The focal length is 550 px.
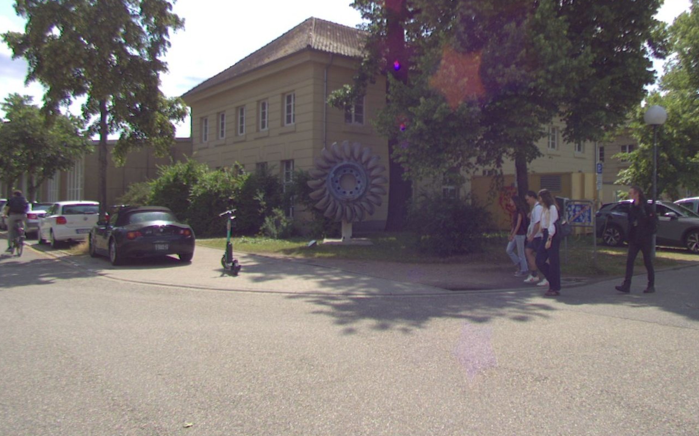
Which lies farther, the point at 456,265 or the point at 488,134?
the point at 488,134

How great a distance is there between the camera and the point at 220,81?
101 feet

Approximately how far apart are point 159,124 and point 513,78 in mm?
10304

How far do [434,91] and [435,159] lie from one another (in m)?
1.62

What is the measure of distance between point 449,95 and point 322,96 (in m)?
11.4

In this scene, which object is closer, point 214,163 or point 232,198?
point 232,198

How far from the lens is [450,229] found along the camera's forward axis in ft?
45.2

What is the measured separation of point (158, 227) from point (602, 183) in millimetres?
16762

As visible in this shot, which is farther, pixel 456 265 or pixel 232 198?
pixel 232 198

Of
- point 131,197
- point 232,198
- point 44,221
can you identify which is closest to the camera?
point 44,221

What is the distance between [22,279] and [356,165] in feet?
29.4

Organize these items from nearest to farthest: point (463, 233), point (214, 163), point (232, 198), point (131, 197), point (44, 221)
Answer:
point (463, 233)
point (44, 221)
point (232, 198)
point (131, 197)
point (214, 163)

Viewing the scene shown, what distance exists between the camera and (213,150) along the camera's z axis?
1293 inches

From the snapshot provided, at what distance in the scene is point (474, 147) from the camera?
42.7 feet

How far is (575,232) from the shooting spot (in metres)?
8.59

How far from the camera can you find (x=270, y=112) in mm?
27162

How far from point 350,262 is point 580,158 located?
2902 cm

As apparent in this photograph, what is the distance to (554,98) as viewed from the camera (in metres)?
12.6

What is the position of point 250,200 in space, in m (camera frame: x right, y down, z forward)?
(-3.94, -0.71, 22.61)

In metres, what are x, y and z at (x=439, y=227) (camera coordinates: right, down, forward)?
(2.28, 0.24, 13.63)

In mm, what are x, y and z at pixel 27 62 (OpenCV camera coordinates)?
(-9032, -4298, 16232)

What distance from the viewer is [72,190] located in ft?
125

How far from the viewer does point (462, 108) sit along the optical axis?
12.5 m
